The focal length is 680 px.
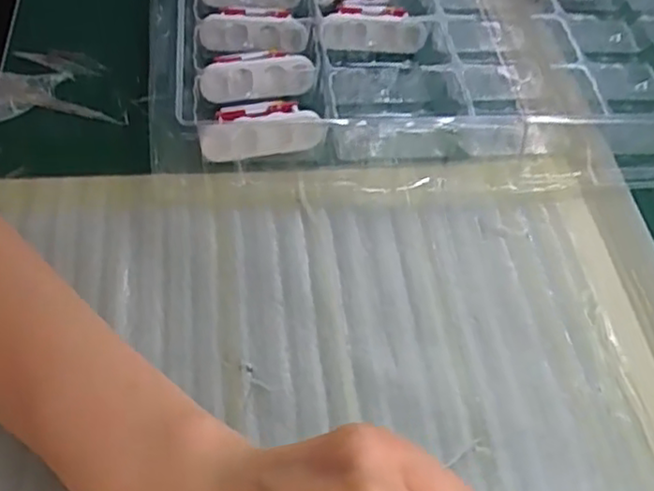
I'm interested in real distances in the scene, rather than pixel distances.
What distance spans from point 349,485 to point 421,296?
0.502 feet

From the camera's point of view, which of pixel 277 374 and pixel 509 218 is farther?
pixel 509 218

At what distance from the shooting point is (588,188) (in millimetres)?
368

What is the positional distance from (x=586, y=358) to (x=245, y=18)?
26.2 centimetres

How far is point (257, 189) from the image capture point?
342 millimetres

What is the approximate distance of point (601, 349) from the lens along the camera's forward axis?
307 mm

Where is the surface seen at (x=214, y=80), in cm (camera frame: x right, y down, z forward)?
(-6.1, -8.8, 36.4)

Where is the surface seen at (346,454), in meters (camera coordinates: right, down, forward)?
(0.005, 0.055, 0.176)

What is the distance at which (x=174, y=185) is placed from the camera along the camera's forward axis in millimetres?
344

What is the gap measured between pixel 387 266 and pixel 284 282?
0.050 meters

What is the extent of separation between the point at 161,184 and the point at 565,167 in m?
0.213

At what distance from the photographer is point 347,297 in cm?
30.9

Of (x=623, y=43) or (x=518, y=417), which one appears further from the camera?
(x=623, y=43)

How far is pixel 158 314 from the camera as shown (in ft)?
0.972

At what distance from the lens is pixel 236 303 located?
301 mm

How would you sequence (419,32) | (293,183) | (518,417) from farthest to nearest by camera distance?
(419,32) → (293,183) → (518,417)

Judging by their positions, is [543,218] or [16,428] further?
[543,218]

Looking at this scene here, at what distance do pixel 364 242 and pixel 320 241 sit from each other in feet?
0.068

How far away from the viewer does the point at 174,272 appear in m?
0.311

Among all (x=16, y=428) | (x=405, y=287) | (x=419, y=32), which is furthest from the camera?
(x=419, y=32)

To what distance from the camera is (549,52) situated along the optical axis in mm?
417

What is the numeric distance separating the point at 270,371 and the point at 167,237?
86 mm

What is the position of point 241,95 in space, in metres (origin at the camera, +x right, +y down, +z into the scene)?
(-0.048, -0.082, 0.372)
